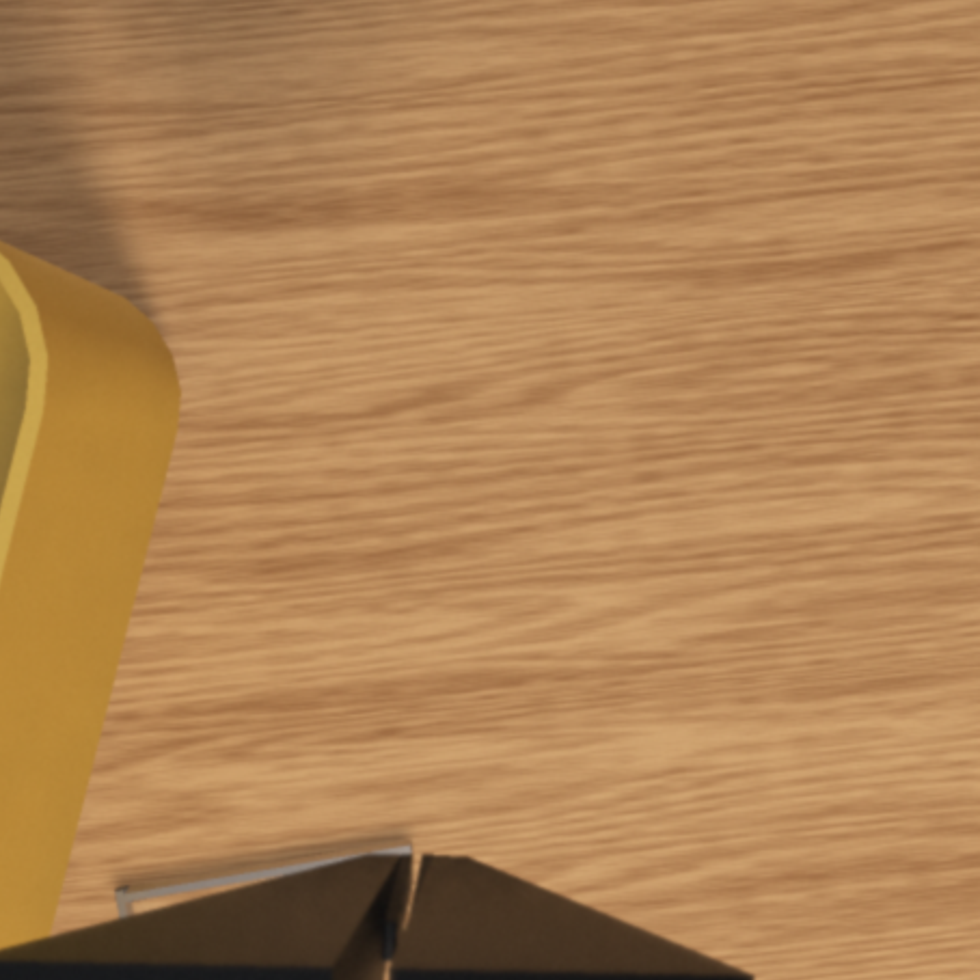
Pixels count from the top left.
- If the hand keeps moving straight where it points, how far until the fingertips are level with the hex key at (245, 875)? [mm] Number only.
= 117
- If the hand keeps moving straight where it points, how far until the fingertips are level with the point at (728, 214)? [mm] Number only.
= 121
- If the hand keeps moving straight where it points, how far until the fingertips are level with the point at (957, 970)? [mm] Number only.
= 118
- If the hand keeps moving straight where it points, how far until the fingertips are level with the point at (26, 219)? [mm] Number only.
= 123
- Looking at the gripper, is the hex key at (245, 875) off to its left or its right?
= left
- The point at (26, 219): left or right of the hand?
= left
